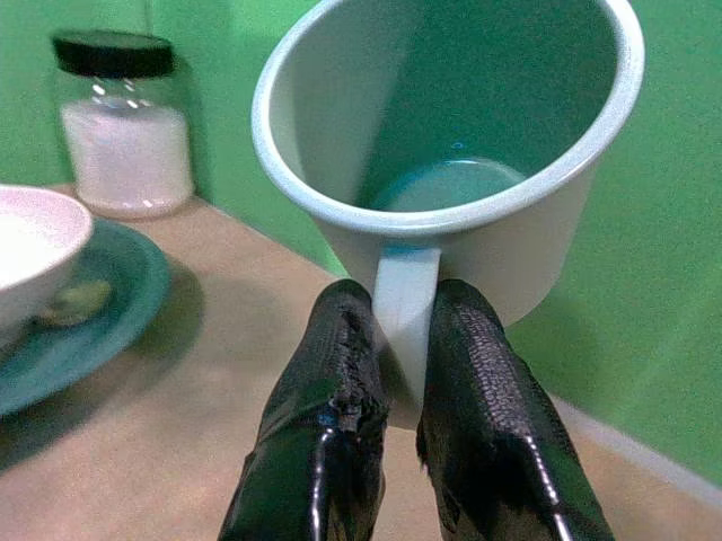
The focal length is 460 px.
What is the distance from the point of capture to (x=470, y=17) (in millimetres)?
120

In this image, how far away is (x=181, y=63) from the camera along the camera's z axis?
1.390 feet

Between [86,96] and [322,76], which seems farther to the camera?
[86,96]

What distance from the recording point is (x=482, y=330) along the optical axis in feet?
0.229

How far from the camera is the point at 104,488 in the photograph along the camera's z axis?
0.697 feet

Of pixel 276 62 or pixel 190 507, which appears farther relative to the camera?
pixel 190 507

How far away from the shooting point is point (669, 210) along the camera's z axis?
0.684ft

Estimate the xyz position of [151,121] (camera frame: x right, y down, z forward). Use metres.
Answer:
(-0.180, -0.126, 0.392)

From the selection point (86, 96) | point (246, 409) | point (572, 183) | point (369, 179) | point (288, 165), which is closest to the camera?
point (572, 183)

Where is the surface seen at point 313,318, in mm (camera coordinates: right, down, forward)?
(-8, 9, 79)

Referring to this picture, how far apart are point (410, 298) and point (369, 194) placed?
8.7cm

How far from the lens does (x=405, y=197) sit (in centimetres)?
16.3

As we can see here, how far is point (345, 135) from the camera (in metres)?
0.144

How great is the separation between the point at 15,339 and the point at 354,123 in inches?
8.90

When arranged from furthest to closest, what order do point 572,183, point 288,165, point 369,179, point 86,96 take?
point 86,96, point 369,179, point 288,165, point 572,183

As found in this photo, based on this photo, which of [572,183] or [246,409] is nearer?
[572,183]

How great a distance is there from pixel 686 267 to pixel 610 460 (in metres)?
0.115

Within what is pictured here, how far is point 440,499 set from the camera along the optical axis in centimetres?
6.8

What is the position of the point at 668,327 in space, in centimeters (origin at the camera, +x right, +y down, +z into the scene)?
(15.3, 3.0, 22.5)

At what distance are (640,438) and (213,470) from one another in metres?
0.233

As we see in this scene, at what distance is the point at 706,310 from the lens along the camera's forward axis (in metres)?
0.213

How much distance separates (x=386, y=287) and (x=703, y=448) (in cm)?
24.9
